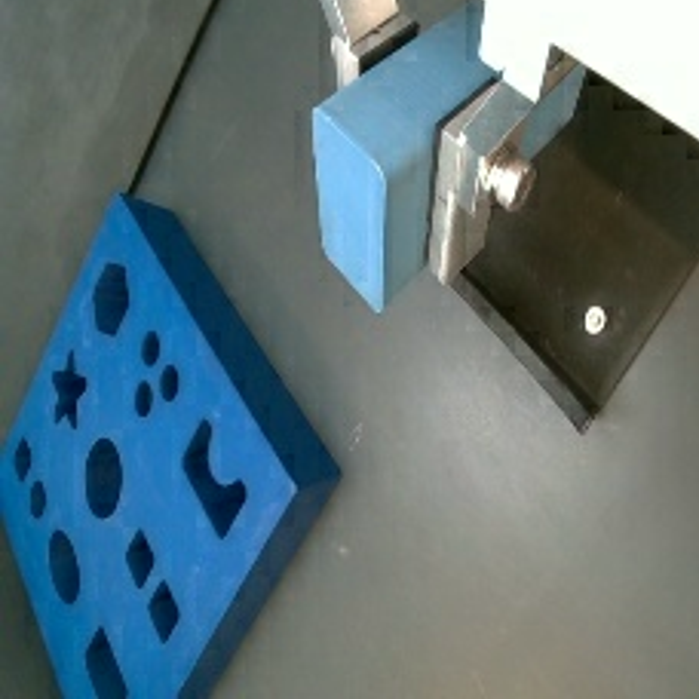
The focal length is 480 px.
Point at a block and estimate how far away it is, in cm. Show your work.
Position in the image: (375, 142)
Endpoints: (313, 114), (433, 160)
Span in pixels = √((433 − 313)² + (160 − 114)²) = 129 px
True span ≈ 3.1 cm
Depth = focal length × true span ÷ span in pixels = 480 × 3.1 ÷ 129 = 11.5 cm
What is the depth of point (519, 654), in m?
0.26
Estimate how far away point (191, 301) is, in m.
0.33
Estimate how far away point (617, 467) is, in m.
0.24
